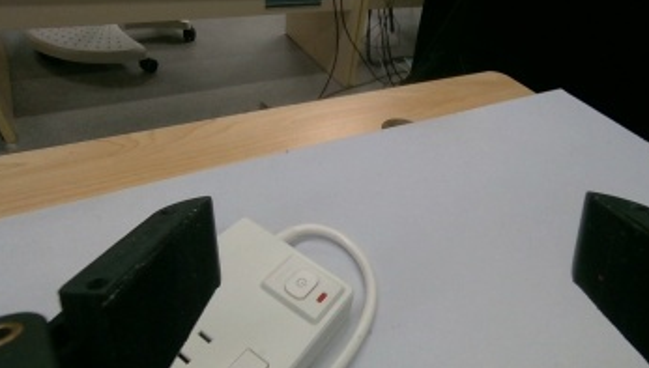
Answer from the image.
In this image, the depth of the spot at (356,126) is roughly 43 centimeters.
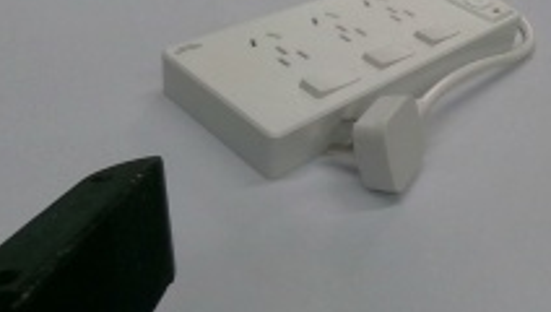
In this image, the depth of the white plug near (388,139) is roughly 23 centimeters.
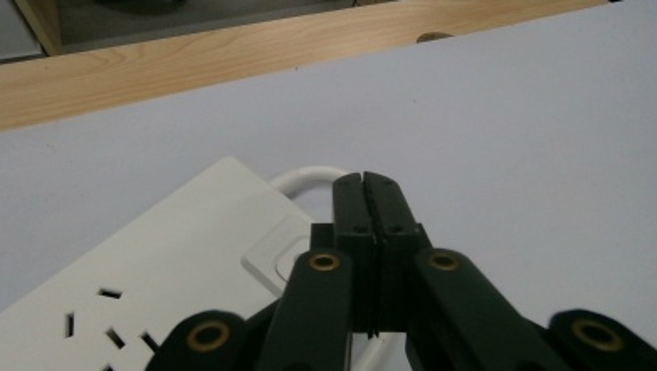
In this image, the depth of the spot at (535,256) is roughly 17 centimeters.
